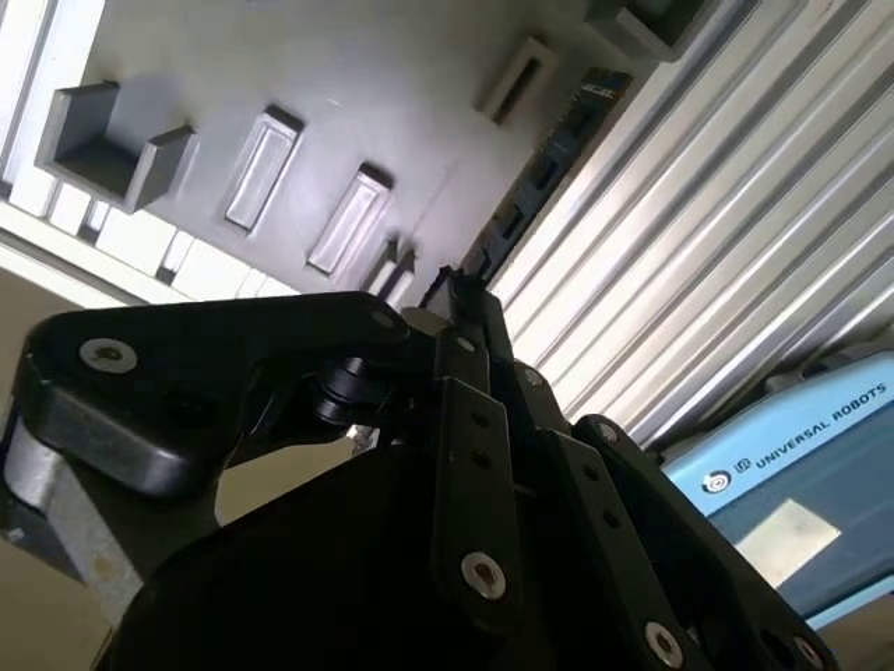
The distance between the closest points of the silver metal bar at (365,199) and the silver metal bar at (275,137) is 2.7 cm.
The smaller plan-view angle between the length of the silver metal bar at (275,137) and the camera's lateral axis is 57 degrees.
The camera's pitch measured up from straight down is 30 degrees.
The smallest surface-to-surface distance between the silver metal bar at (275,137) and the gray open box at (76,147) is 2.1 cm.
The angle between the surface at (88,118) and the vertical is 3 degrees.
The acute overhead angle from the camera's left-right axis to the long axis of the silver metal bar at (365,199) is 57 degrees.
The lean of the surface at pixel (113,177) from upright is 5 degrees.
